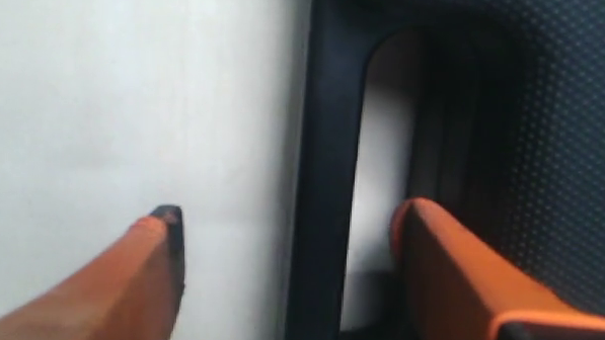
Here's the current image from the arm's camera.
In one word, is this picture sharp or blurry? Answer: Blurry
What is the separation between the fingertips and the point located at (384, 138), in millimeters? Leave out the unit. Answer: 46
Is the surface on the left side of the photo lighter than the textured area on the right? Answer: Yes, the left side is pale while the textured area on the right is dark.
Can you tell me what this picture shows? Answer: It's a close-up of two orange-and-black gripper fingers near a black object with a rounded frame and a dotted, mesh-like panel, beside a plain pale surface.
